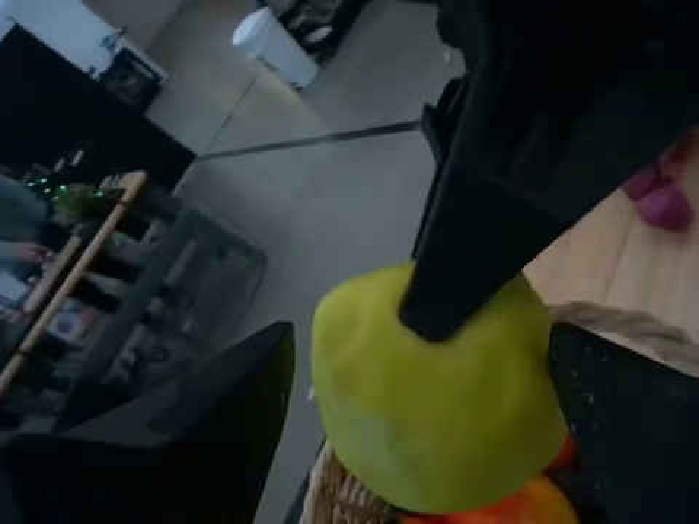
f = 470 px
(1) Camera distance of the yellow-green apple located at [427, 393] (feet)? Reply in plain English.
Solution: The scene depth at the yellow-green apple located at [427, 393] is 0.4 feet.
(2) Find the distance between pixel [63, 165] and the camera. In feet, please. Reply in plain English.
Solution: Seen from the camera, pixel [63, 165] lies at a depth of 11.6 feet.
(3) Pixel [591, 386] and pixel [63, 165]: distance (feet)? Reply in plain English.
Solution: The segment joining pixel [591, 386] and pixel [63, 165] has a length of 13.5 feet.
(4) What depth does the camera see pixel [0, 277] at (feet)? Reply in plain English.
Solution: Pixel [0, 277] is at a depth of 8.6 feet.
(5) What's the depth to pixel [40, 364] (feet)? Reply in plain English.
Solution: Pixel [40, 364] lies at roughly 6.7 feet from the camera.
